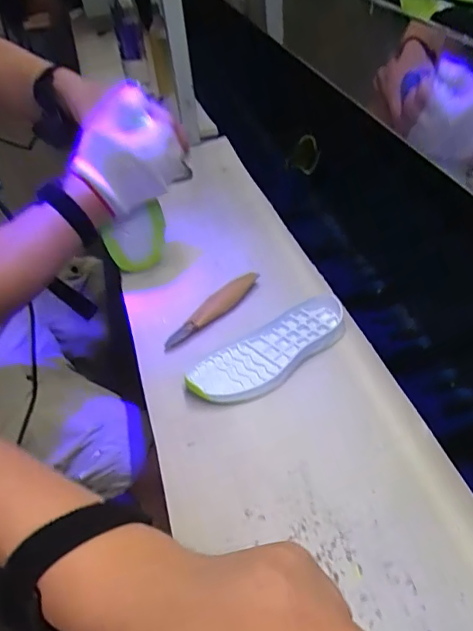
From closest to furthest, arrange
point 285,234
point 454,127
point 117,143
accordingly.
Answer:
point 117,143
point 454,127
point 285,234

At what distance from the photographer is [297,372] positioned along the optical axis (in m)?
0.55

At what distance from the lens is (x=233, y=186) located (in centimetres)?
89.5

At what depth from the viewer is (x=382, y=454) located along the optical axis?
46.0cm

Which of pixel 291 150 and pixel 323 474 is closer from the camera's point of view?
pixel 323 474

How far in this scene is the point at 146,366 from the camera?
1.914ft

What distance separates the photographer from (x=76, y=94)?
787mm

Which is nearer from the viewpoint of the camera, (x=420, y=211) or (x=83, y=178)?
(x=83, y=178)

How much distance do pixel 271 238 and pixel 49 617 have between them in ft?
2.18

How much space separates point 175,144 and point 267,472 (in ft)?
1.29

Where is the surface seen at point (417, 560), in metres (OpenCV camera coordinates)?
(0.149, 0.202, 0.373)

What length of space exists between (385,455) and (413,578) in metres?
0.12

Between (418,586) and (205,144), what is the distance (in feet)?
2.99

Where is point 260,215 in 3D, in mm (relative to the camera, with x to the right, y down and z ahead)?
(44, -151, 845)

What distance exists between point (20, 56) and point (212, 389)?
1.952 feet

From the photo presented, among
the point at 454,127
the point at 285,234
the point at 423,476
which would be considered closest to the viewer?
the point at 423,476

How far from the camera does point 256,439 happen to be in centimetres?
49.0

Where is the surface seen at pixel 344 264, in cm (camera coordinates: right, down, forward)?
(18.5, -7.7, 85.3)

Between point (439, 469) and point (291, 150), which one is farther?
point (291, 150)

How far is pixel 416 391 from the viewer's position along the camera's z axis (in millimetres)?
617

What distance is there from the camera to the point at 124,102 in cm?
60.2

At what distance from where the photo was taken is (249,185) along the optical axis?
880 mm

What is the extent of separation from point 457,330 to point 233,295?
0.34m
